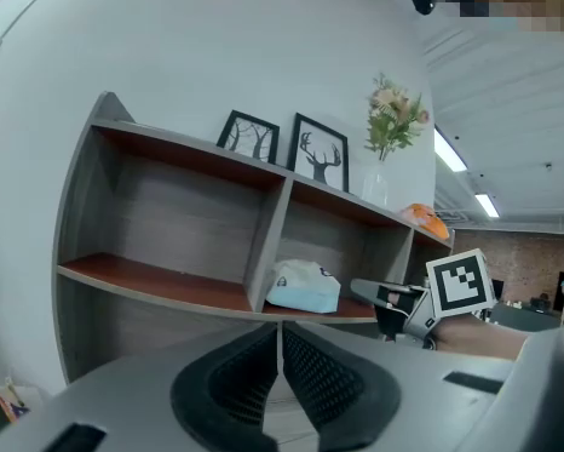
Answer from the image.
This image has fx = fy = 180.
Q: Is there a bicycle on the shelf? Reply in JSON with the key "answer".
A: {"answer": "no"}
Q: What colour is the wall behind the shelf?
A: The wall behind the shelf is white.
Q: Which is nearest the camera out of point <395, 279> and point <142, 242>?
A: point <142, 242>
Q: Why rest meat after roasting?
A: Resting lets the juices settle back through the meat so it stays moist when cut.
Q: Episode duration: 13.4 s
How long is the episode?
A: The episode lasts 13.4 s.
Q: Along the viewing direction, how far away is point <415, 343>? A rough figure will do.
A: about 17 cm
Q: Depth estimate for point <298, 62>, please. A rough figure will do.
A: about 42 cm
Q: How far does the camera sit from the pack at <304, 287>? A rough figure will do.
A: about 31 cm
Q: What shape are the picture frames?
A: The picture frames are rectangular.
